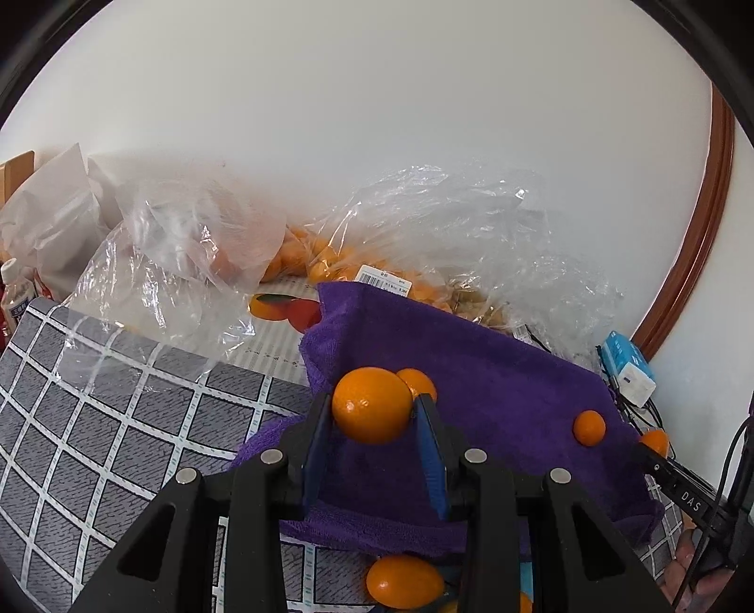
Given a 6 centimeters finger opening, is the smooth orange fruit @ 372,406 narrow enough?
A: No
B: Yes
B: Yes
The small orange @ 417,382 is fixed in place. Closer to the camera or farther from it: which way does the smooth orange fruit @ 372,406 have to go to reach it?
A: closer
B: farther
B: farther
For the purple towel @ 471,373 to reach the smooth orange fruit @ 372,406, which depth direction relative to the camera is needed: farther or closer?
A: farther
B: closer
B: closer
